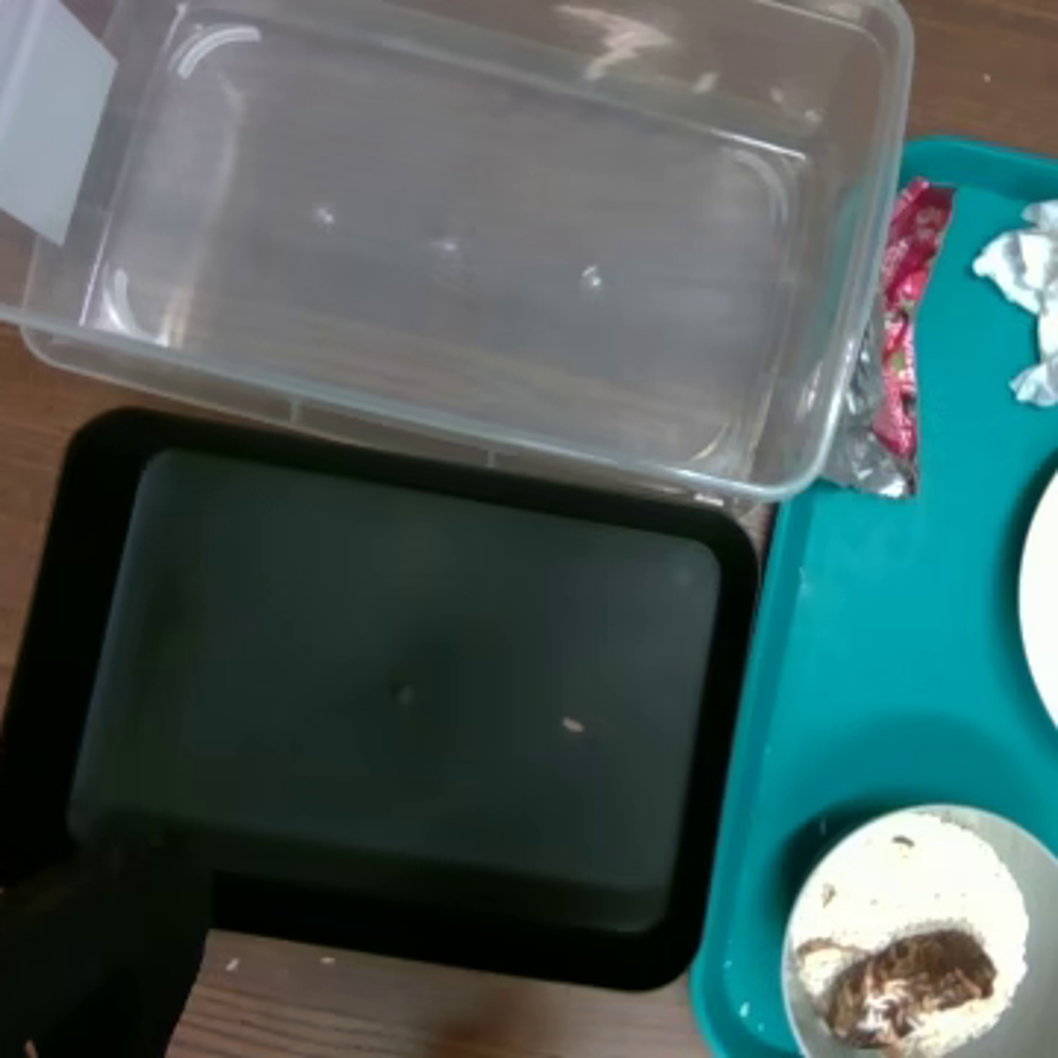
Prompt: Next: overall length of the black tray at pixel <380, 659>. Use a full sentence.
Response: Judging from the image, the black tray at pixel <380, 659> is about 0.277 m long.

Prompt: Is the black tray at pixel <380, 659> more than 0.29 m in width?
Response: no

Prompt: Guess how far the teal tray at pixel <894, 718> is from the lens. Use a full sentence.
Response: The teal tray at pixel <894, 718> lies at roughly 0.411 m from the camera.

